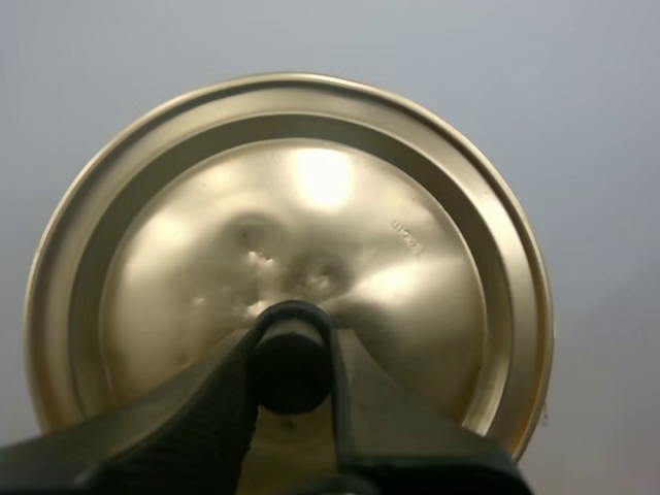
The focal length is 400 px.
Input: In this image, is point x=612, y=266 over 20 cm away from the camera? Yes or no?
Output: yes
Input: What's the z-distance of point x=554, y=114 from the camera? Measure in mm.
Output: 360 mm
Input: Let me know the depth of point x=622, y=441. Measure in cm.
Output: 52.2 cm
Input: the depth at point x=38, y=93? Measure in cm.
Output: 32.8 cm
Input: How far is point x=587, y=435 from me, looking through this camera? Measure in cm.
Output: 50.9 cm
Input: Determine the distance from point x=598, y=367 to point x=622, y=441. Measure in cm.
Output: 14.0 cm
